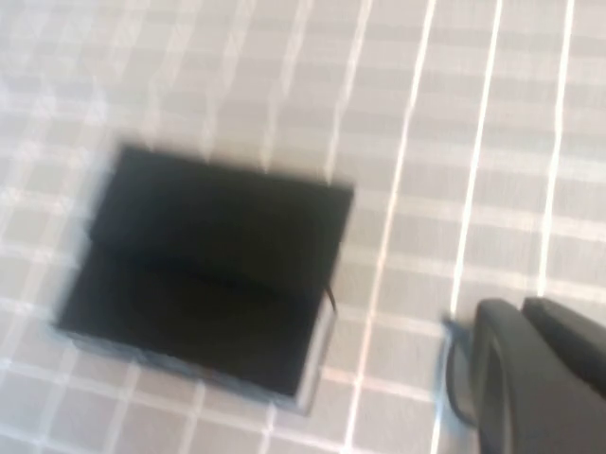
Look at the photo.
(1) When you look at this picture and think about how far things are from the camera, which would you say is nearer, the spot at 26,93 or the case at 208,273? Answer in a sentence.
Solution: It looks like the case at 208,273 is nearer.
(2) Measure the case at 208,273 to the spot at 117,184, straight line. Give it in mm. Tell me briefly.
Solution: 94 mm
(3) If I'm looking through this camera, how far away is the spot at 324,401 in mm? Answer in a sentence.
Solution: It's about 350 mm away.
(4) Need depth of the spot at 133,412 from the camera. Give it in mm. Tell me briefly.
Solution: Estimated at 367 mm.
(5) How far does the camera sit from the spot at 189,227 in mm? Answer in a sentence.
Solution: It's about 363 mm away.
(6) Checking: how far is the spot at 101,325 from the spot at 189,227 in mm? Tell me briefly.
Solution: About 81 mm, straight-line.
(7) Please compute the straight-line distance between the spot at 26,93 and the spot at 133,412. Give it in mm. Tell me briefly.
Solution: Just about 292 mm.
(8) depth of the spot at 101,325
Give it in mm. Tell me briefly.
Solution: 353 mm, roughly.
